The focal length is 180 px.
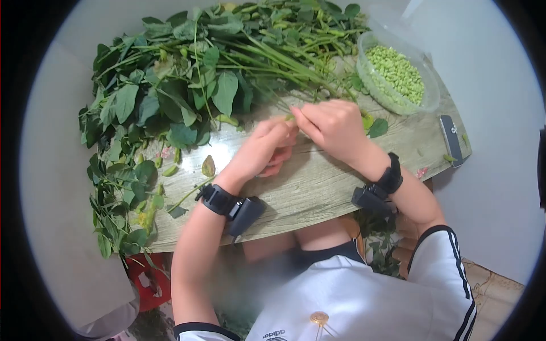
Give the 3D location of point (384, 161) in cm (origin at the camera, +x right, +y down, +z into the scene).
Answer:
(15.0, -1.3, 23.4)

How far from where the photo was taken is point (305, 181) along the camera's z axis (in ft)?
0.979

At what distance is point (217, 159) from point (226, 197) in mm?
101

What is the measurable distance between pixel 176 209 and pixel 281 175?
0.709 feet

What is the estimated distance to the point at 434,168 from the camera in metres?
0.304

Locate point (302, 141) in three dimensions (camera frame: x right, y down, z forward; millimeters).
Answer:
(30, -49, 306)

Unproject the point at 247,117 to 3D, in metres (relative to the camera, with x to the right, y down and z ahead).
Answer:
(-0.072, -0.099, 0.313)

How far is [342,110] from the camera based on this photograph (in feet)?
0.673

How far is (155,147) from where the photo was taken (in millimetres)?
306

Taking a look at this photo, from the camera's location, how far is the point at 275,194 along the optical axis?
294 mm

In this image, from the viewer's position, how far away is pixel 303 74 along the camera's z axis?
0.269 metres

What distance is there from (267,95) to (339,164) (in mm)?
182

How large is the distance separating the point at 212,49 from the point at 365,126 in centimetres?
32.7

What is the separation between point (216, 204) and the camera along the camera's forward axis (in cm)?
23.0

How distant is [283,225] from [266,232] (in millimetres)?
31

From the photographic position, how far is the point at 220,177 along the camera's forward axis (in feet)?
0.786

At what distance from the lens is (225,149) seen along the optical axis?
30.9 cm

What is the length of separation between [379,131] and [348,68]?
16.2 cm
